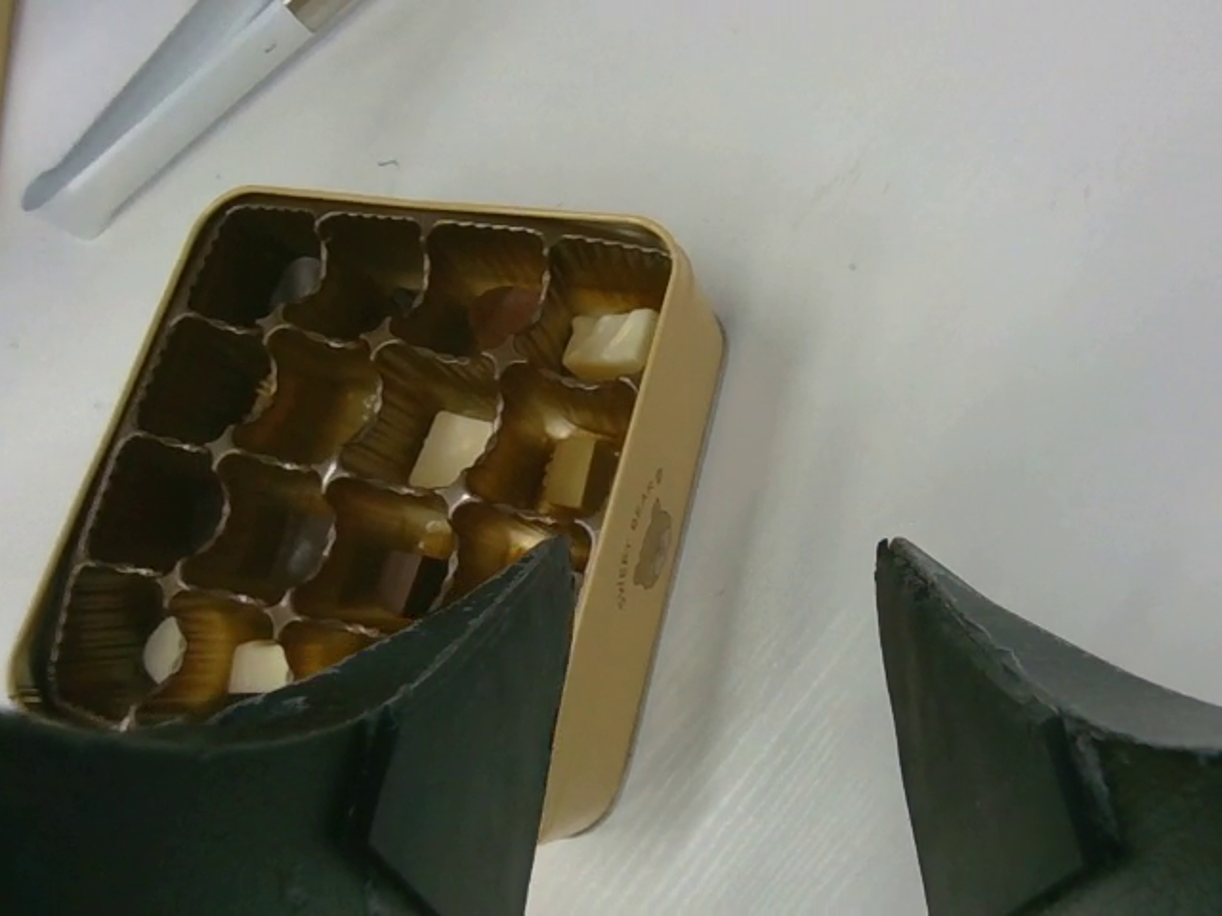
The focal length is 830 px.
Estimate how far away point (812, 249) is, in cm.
28.8
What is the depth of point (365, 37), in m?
0.369
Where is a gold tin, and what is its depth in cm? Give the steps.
Position in the image: (254, 529)
Opposite edges: (118, 413), (674, 549)
Span in the image = √((674 - 118)² + (549 - 413)²) = 572 px
True span ≈ 18.7 cm
Distance = focal length · true span / span in the image = 830 · 18.7 / 572 = 27.1 cm
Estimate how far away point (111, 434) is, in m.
0.263
